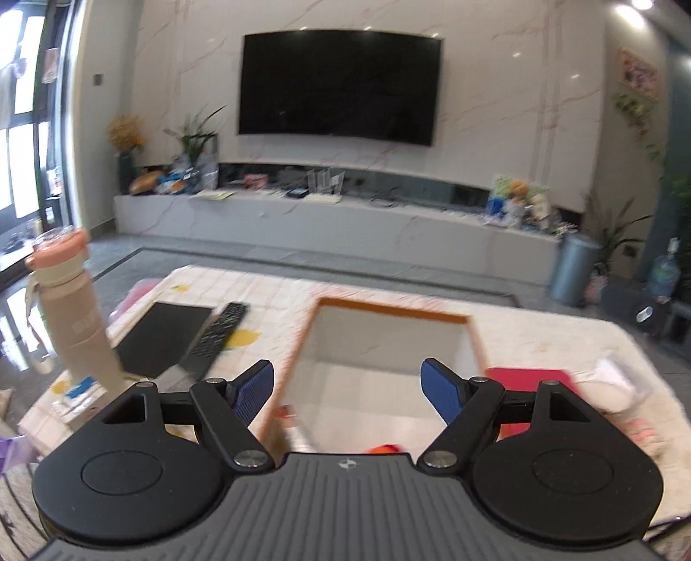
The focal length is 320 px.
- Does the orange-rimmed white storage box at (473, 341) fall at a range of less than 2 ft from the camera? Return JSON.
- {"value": true}
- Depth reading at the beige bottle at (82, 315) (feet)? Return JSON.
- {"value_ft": 0.9}
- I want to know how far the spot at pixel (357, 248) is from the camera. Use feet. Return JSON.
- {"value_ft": 6.0}
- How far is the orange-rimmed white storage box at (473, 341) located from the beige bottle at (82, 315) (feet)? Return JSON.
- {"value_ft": 1.5}
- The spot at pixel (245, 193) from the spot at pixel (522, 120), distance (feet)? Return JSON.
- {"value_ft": 5.8}
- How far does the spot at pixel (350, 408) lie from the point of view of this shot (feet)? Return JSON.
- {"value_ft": 1.3}
